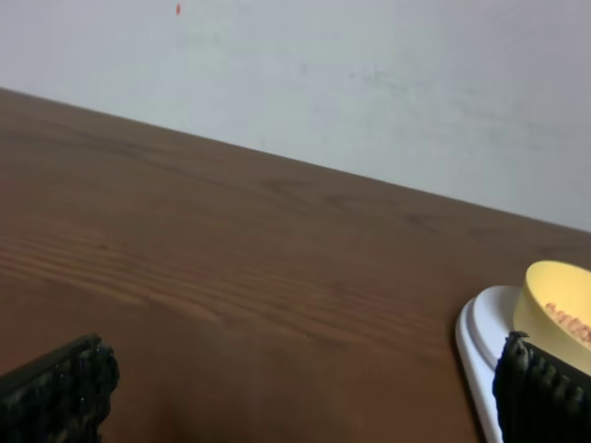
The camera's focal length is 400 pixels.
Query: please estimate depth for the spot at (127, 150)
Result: approximately 19.7 in
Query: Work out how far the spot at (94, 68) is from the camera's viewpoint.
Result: approximately 22.3 in
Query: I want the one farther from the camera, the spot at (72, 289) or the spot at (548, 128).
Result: the spot at (548, 128)
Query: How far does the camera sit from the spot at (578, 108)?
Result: approximately 21.6 in
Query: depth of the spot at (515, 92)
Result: approximately 21.5 in
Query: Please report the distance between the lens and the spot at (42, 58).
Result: approximately 22.2 in
